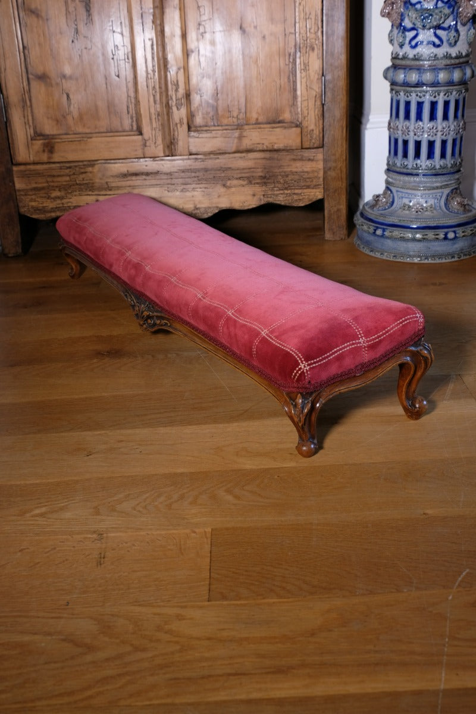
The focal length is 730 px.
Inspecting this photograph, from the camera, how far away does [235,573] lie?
1.34m

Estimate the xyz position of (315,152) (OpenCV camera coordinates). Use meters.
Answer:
(0.32, -0.86, 3.06)

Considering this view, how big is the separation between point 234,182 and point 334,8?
0.78 m

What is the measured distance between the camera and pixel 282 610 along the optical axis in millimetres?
1246

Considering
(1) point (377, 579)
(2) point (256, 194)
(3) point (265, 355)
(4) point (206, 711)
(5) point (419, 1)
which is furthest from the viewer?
(2) point (256, 194)

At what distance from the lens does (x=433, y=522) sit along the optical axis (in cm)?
144

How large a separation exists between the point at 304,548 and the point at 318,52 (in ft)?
7.30

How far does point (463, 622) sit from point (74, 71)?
2597 mm

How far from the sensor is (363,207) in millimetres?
3098

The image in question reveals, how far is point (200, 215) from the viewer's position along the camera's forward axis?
10.4 feet

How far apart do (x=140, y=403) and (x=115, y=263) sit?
1.85ft

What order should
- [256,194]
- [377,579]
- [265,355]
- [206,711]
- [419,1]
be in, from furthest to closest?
[256,194] → [419,1] → [265,355] → [377,579] → [206,711]

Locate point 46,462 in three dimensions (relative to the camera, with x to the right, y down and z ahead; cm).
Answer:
(-45, 25, 171)

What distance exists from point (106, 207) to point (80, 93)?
63 centimetres

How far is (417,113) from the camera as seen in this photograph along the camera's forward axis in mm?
2789

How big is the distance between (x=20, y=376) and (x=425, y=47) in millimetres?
1866

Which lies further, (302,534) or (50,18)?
(50,18)

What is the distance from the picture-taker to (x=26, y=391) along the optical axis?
205cm

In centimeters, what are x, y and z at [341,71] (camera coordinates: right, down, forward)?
(42, -115, 294)

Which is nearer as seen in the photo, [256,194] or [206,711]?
[206,711]

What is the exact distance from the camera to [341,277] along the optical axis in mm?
2771

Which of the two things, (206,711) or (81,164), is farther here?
(81,164)

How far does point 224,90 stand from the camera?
3.00m
